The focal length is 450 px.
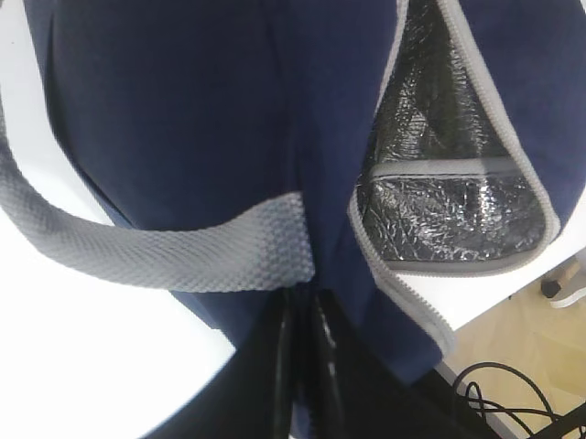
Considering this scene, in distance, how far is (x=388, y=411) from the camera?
0.067 meters

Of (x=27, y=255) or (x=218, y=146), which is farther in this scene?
(x=27, y=255)

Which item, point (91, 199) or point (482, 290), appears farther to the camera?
point (482, 290)

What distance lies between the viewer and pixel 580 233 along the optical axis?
405mm

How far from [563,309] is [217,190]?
1511 mm

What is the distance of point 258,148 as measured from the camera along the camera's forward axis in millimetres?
112

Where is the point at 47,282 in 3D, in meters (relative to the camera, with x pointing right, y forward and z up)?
(-0.146, 0.269, -0.046)

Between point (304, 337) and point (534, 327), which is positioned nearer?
point (304, 337)

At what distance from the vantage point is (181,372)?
11.61 inches

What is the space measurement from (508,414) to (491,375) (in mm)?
676

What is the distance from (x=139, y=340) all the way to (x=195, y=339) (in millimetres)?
35

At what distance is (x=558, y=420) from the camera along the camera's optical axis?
0.559 metres

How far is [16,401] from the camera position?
265mm

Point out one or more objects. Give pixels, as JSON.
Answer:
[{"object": "grey handle", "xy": [183, 255]}]

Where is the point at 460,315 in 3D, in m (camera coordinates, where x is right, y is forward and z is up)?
(0.134, 0.364, -0.090)

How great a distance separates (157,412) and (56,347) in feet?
0.246

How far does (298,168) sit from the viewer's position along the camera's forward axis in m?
0.108

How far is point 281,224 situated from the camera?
0.345ft
